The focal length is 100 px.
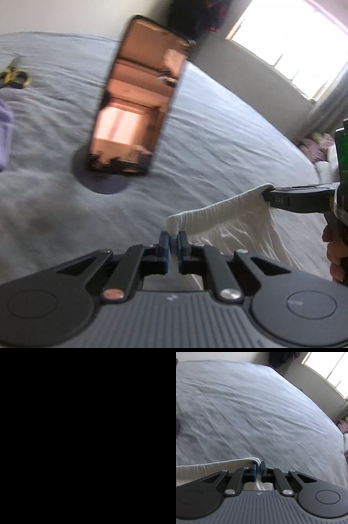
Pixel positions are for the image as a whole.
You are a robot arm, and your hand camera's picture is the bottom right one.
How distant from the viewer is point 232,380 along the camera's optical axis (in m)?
0.470

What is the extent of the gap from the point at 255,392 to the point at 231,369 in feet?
1.256

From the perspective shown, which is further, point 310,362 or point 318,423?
point 310,362

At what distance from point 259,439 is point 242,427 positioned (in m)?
0.062

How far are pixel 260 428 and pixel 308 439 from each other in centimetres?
25.1

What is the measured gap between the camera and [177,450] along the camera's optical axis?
157 millimetres

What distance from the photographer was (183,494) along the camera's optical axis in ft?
0.136

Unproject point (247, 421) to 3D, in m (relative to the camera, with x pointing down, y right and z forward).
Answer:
(-0.052, -0.045, 0.313)

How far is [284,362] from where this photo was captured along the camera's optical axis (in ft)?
5.308

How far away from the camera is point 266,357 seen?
5.362ft

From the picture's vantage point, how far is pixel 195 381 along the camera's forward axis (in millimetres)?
330

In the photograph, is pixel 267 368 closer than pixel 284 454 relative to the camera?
No

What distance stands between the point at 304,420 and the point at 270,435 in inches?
12.63

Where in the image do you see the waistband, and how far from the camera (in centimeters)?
[205,467], 14.6 centimeters

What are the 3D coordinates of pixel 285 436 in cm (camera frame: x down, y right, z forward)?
(-0.4, 8.7, 35.3)

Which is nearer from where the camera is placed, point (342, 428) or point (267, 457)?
point (267, 457)

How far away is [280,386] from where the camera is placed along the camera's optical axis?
78.9cm

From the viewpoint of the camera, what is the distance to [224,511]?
0.130 feet
